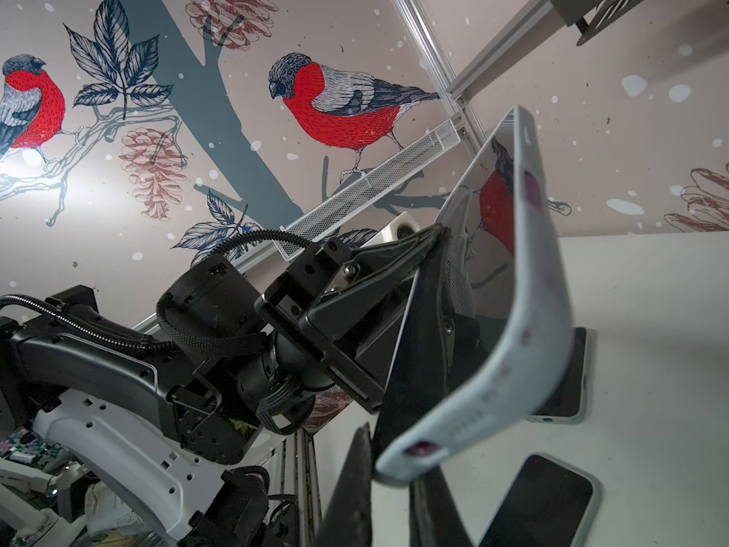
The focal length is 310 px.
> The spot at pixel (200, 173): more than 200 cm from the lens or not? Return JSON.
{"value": false}
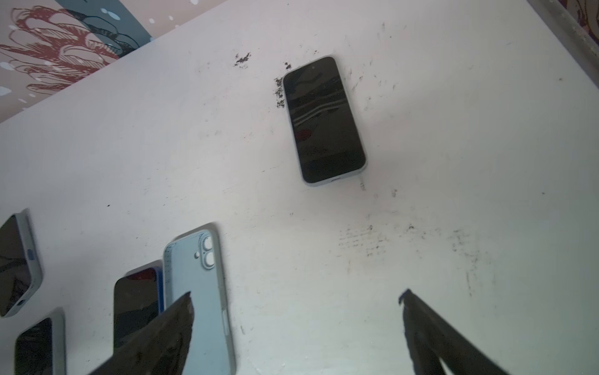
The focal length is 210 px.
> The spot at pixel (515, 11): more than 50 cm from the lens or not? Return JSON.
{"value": false}
